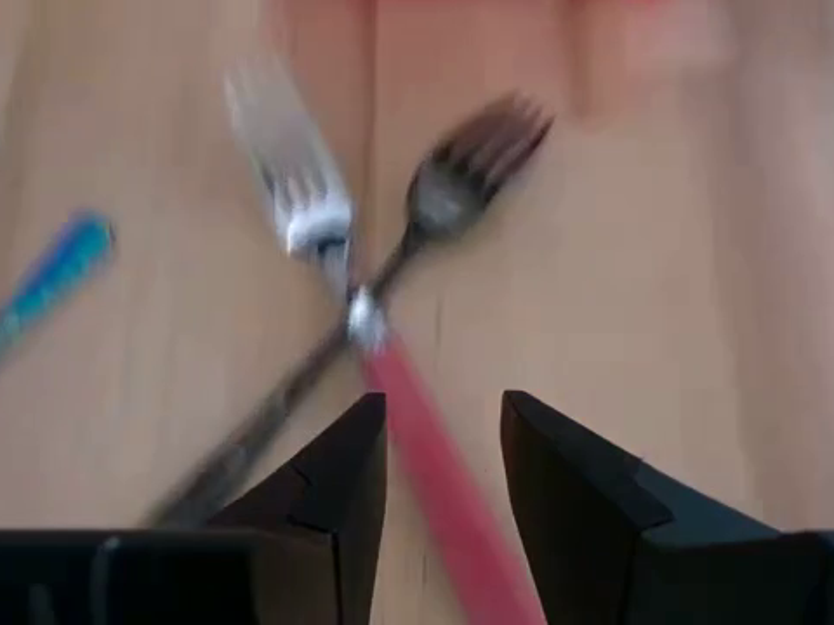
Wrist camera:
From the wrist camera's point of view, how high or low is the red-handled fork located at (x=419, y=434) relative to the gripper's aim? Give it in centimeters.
down 3.5
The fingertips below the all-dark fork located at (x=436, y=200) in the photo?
yes
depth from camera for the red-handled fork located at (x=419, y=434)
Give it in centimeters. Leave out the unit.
16.5
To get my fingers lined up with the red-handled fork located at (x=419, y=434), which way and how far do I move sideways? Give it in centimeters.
left 0.4
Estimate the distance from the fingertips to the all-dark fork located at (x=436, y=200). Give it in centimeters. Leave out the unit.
8.8
